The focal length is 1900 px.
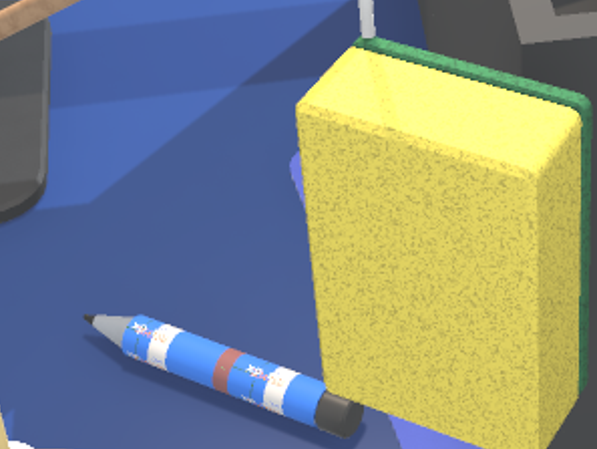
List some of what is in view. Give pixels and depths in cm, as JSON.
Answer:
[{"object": "marker", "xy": [232, 373], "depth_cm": 74.4}, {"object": "sponge", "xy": [449, 242], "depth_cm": 52.2}]

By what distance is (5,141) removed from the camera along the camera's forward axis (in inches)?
34.57

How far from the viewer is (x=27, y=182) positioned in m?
0.854

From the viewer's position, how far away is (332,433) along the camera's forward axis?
2.392 feet

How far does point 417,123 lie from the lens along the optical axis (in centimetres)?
51.0

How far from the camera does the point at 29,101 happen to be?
0.900 metres

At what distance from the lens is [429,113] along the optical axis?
51.3cm

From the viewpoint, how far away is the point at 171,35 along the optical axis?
949 mm
